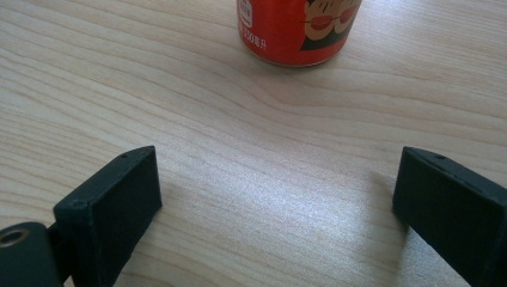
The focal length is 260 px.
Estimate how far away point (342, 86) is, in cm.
12.5
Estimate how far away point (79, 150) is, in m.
0.110
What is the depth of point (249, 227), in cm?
9.5
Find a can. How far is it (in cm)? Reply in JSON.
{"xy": [295, 30], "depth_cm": 10.7}
